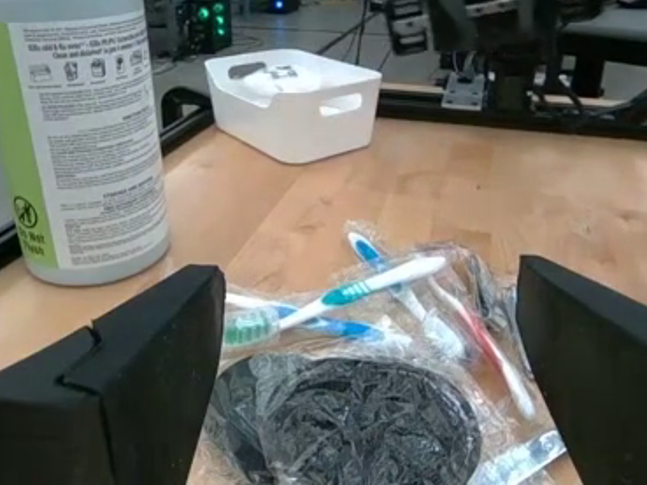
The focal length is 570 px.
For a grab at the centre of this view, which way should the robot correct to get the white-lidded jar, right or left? Left
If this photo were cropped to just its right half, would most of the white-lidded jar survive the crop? No
